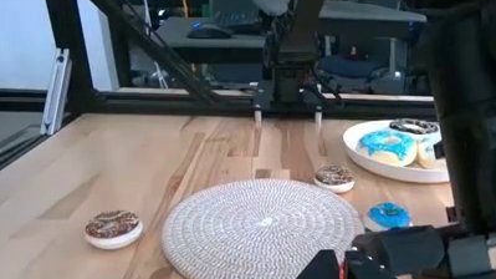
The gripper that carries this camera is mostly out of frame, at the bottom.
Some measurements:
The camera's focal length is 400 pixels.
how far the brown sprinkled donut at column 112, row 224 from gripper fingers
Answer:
32.5cm
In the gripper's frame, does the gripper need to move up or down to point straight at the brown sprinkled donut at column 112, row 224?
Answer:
down
